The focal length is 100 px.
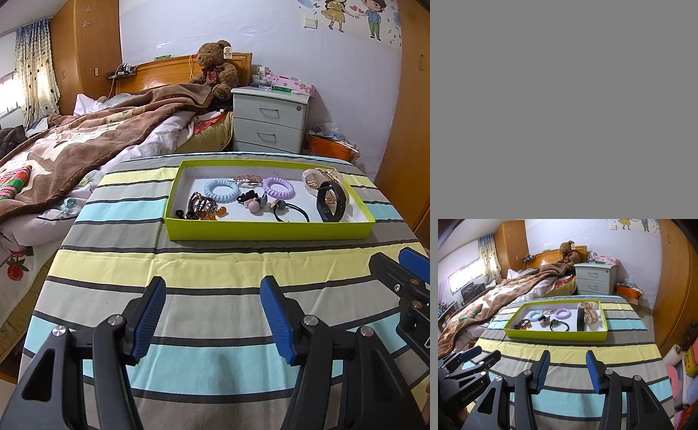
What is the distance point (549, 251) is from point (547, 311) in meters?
1.677

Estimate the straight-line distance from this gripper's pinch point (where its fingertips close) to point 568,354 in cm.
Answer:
8.1

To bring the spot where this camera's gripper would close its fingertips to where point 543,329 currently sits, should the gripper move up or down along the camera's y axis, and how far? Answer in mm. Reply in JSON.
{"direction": "up", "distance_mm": 32}

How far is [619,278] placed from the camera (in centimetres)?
108.9

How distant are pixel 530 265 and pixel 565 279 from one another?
53.95 inches

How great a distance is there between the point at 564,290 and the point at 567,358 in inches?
35.41

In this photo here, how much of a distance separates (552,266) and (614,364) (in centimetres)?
120.7

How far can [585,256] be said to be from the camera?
110.3cm

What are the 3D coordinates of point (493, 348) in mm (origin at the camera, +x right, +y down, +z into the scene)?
(-218, 62, 233)

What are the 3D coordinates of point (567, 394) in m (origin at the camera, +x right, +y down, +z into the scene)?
(0.000, 0.113, 0.143)

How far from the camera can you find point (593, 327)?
0.849 ft

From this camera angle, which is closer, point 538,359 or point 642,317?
point 538,359

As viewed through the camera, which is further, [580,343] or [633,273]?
[633,273]

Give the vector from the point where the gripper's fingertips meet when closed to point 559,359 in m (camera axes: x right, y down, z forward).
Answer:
(-0.018, 0.029, 0.070)

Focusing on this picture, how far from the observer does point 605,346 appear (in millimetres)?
211

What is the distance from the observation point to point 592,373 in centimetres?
8.5

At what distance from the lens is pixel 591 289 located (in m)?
1.004

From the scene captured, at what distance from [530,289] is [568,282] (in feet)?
1.459

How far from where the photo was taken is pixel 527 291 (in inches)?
29.08

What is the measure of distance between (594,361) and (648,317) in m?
1.410

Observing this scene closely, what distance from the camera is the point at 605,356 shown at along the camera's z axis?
0.193m

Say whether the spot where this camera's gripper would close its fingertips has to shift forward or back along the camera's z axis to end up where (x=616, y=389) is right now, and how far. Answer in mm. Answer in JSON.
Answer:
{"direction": "back", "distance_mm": 75}

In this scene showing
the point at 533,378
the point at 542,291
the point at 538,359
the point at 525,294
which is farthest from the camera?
the point at 542,291

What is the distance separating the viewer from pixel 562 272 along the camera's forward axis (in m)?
1.035

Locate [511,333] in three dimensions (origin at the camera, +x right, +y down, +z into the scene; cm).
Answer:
(-15.6, 1.7, 25.2)

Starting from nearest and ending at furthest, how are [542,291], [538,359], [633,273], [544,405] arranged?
[544,405], [538,359], [542,291], [633,273]

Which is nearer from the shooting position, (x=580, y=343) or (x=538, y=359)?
(x=538, y=359)
